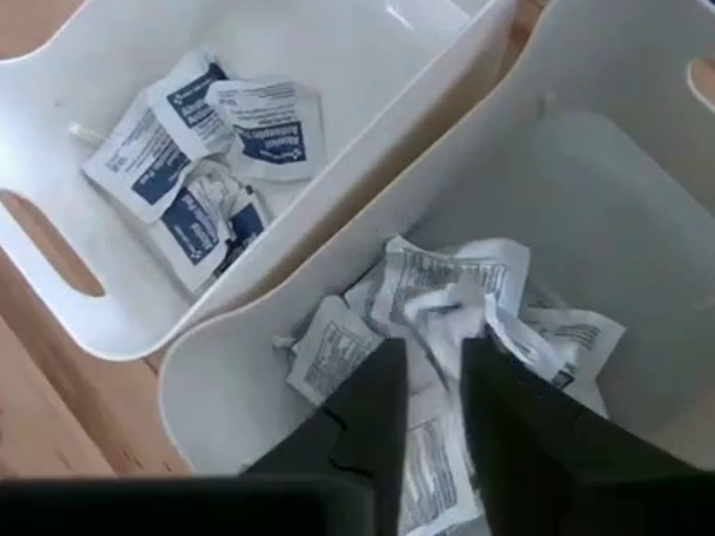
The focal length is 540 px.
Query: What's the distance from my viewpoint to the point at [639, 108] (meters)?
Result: 0.190 m
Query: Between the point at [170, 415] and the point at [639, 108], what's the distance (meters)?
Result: 0.191 m
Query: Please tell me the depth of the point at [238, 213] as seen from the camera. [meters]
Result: 0.242 m
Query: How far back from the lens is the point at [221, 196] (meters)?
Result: 0.245 m
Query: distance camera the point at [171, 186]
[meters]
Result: 0.252 m
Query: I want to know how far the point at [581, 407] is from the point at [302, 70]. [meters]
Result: 0.214 m
